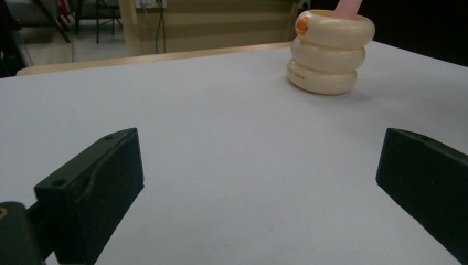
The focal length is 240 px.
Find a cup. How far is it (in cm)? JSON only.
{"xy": [330, 41], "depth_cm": 29.5}
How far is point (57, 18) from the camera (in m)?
2.988
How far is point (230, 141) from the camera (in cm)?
23.2
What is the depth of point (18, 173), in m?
0.176
